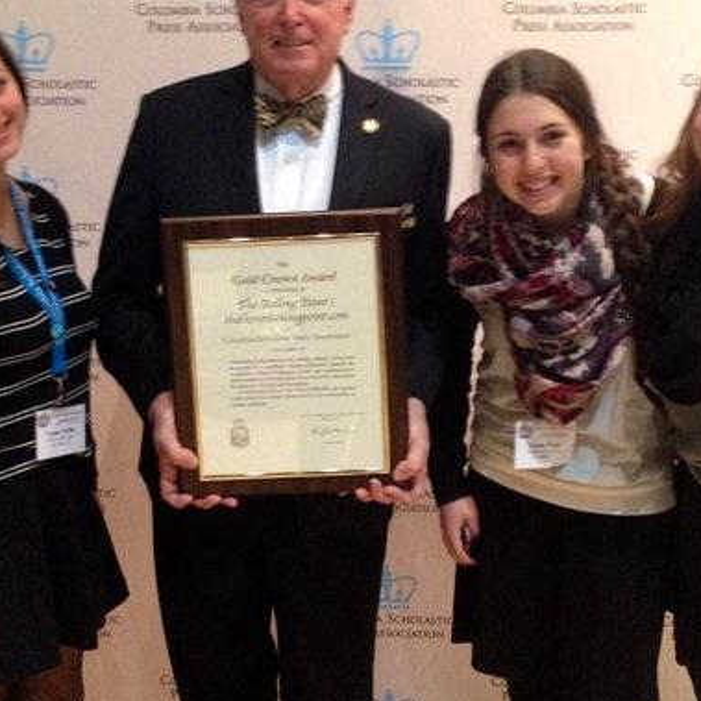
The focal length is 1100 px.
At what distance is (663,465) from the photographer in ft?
6.32

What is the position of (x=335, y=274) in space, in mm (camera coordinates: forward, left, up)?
(1792, 24, 123)

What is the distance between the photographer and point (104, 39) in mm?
2443

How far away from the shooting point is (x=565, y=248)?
1.79 m

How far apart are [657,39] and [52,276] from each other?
1380mm

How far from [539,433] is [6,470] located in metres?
0.92

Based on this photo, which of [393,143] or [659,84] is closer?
[393,143]

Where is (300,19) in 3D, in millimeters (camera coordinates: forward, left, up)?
(1854, 84, 558)

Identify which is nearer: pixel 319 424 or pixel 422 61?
pixel 319 424

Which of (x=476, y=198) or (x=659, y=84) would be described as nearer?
(x=476, y=198)

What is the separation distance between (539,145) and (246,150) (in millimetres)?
519

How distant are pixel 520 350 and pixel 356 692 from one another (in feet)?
2.55

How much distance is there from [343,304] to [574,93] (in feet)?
1.67

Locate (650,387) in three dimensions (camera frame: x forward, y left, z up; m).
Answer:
(1.85, -0.51, -0.06)

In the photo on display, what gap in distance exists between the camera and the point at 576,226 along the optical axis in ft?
5.92

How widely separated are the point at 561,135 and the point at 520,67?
0.43ft

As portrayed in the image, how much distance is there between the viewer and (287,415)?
1.85 m

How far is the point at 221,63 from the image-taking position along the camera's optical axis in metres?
2.45

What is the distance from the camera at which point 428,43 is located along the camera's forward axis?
2.41 metres

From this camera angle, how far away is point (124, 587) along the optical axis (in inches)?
85.0

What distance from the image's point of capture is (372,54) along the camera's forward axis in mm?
2429
